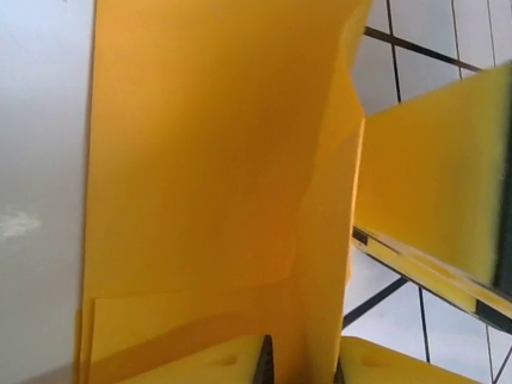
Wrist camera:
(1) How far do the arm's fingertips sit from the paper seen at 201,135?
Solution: 5.3 centimetres
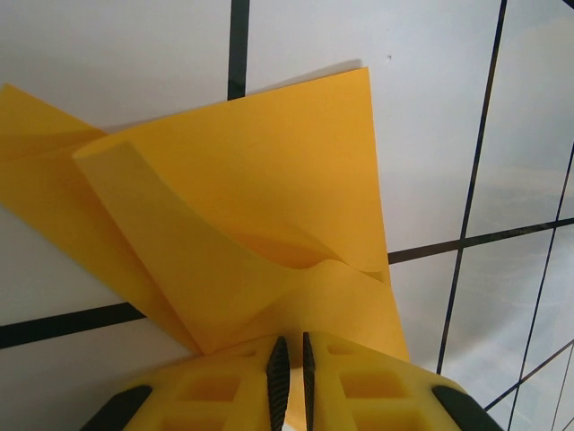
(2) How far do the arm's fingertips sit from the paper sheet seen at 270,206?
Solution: 3.9 centimetres
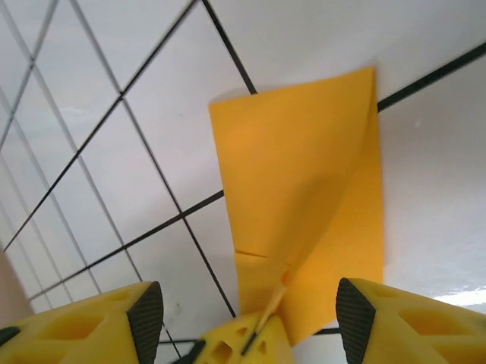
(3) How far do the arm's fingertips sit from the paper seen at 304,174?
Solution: 7.9 centimetres
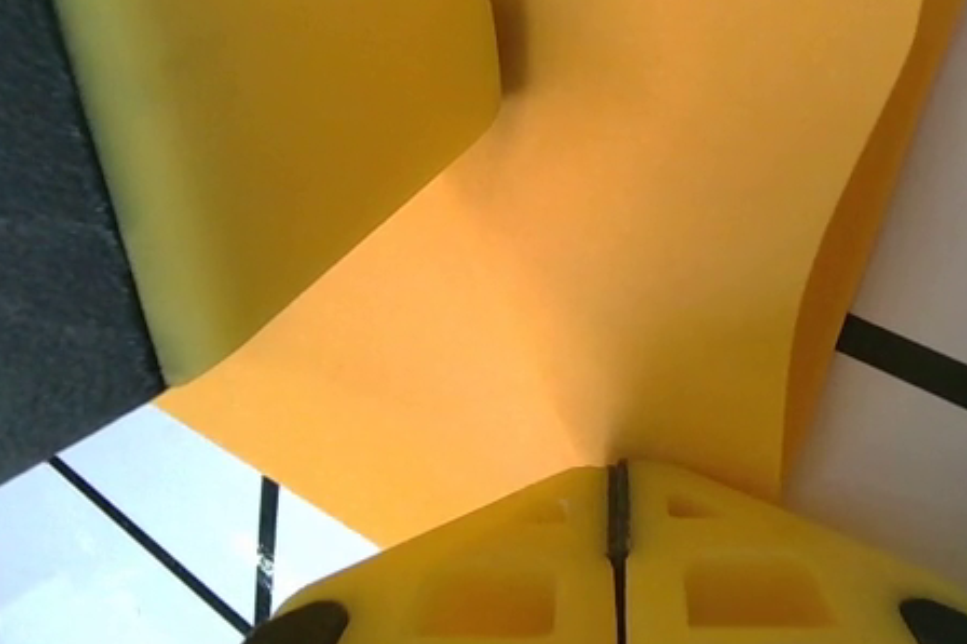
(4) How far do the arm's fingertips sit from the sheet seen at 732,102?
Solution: 4.7 centimetres
